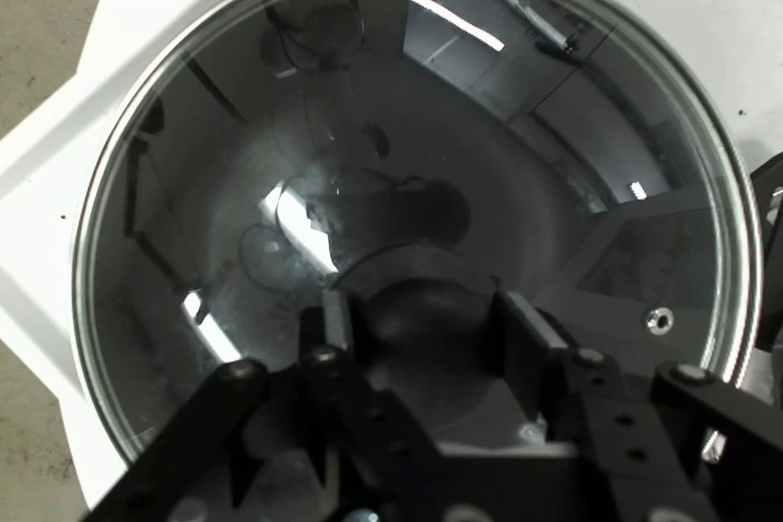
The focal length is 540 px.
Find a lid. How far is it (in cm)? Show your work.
Pixel: (412, 153)
Edge pixels: (77, 234), (753, 208)
Size in the image = √((753 − 77)² + (234 − 208)²) = 676 px
Physical size ≈ 25.3 cm
Distance from the camera = focal length × physical size / size in the image = 540 × 25.3 / 676 = 20.2 cm
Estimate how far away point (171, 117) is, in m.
0.21
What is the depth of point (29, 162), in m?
0.31
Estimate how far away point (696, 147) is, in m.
0.20
